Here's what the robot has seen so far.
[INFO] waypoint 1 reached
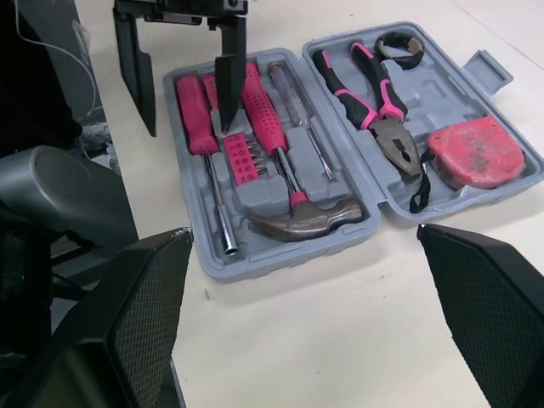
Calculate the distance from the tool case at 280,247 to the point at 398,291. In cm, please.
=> ~8.1 cm.
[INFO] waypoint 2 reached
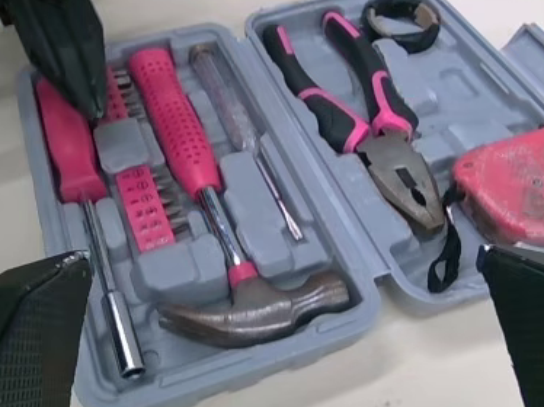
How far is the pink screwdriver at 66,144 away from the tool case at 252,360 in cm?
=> ~13.6 cm.
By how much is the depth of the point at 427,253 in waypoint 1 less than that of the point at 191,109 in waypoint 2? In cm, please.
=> 19.3 cm.
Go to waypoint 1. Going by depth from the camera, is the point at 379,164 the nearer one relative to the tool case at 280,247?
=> Nope.
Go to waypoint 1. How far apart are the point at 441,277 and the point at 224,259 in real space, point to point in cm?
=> ~14.9 cm.
